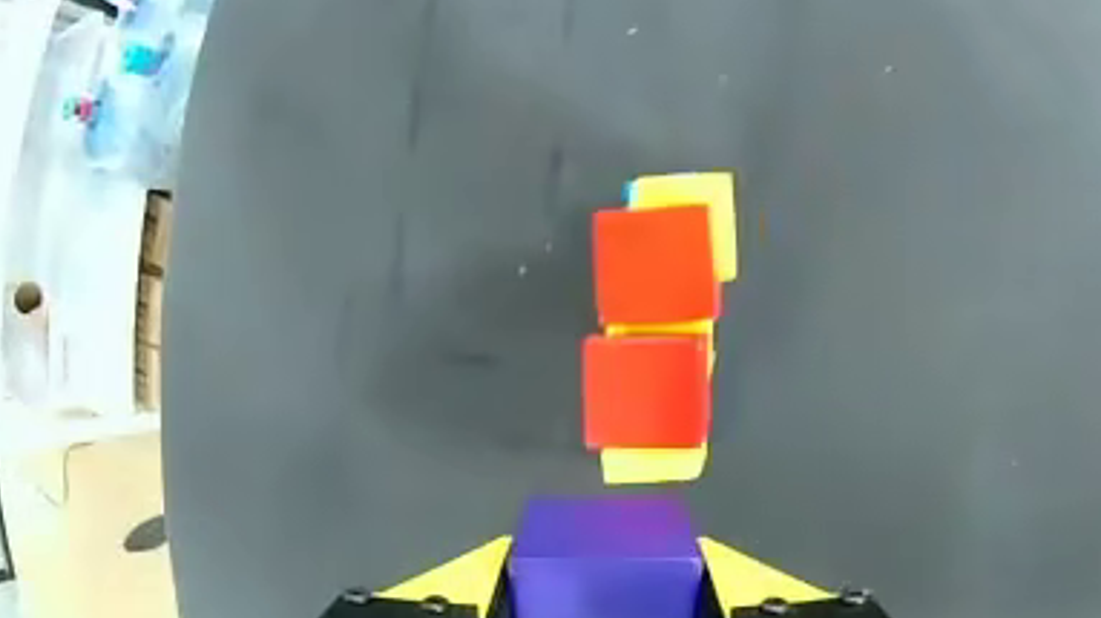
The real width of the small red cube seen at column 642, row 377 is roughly 32 millimeters.
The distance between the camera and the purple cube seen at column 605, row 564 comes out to 87 millimeters.
